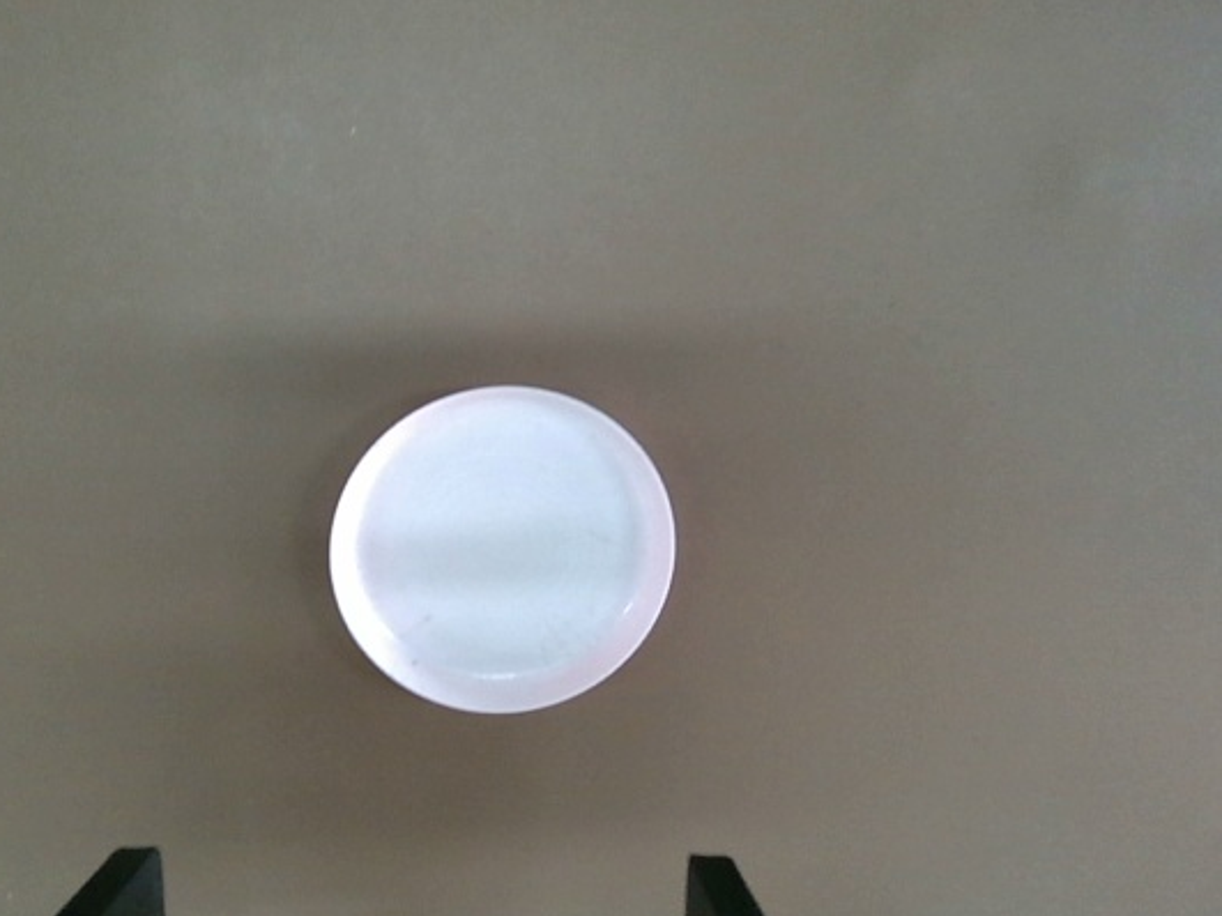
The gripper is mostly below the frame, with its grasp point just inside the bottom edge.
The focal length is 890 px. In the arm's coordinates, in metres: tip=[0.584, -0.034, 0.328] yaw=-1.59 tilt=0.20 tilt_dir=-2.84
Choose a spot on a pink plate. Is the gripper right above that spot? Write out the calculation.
Pink plate: at (502, 551)
Where the gripper would land: (424, 477)
Gap right in the picture ≈ 0.042 m
Gap up in the picture ≈ -0.042 m
Picture right, in the arm's axes = (cos(yaw), sin(yaw)) = (cos(-1.59), sin(-1.59)) = (-0.019, -1.000)
Picture up, in the arm's axes = (-sin(yaw), cos(yaw)) = (1.000, -0.019)
Move = gap right * picture right + gap up * picture up = 0.042 * (-0.019, -1.000) + (-0.042) * (1.000, -0.019) = (-0.043, -0.041) m
Goal = tip + move = (0.584, -0.034) + (-0.043, -0.041) = (0.541, -0.075) m
Distance to move = sqrt((-0.043)^2 + (-0.041)^2) = 0.059 m
Lined up (within 0.02 m)? 0.059 >= 0.02, so no
